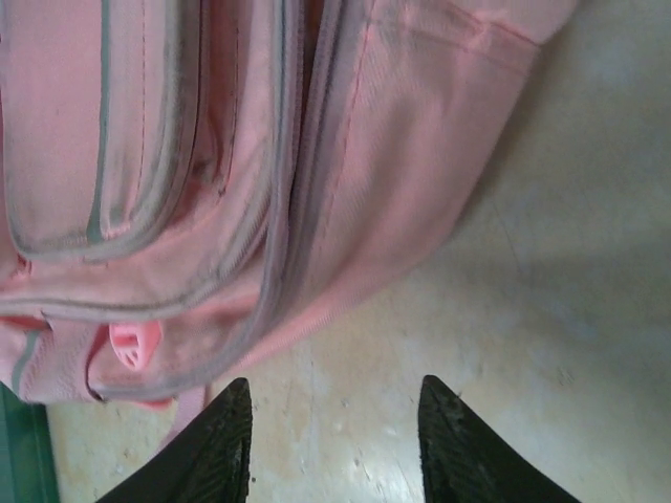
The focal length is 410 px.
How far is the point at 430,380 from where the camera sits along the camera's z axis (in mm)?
84

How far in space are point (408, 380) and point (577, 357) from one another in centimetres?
5.0

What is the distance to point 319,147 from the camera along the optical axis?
9.8 centimetres

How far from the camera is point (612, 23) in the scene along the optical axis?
0.102 meters

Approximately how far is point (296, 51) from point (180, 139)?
46 mm

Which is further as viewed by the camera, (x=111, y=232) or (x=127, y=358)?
(x=127, y=358)

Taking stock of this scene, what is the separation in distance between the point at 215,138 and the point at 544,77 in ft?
0.316

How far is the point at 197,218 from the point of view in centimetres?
13.5

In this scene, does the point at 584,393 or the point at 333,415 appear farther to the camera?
the point at 333,415

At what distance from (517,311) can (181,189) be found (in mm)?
106

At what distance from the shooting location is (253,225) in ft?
0.389

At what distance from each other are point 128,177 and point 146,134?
1.7 centimetres

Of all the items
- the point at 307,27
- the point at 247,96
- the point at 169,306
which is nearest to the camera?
the point at 307,27

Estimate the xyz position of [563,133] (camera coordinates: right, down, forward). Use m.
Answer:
(0.060, -0.031, 0.108)

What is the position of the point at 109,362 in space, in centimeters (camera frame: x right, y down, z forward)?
(-11.1, 5.4, 19.8)

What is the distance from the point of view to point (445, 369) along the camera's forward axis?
124 mm

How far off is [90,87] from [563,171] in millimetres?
163

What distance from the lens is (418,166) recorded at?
10.2 cm

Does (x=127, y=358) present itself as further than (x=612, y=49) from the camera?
Yes

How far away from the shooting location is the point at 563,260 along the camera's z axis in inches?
4.18

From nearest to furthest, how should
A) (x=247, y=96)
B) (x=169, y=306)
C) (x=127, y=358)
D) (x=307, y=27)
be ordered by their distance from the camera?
(x=307, y=27)
(x=247, y=96)
(x=169, y=306)
(x=127, y=358)

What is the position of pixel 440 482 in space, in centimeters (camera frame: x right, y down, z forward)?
(1.9, 4.3, 7.6)

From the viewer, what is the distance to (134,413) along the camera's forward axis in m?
0.240
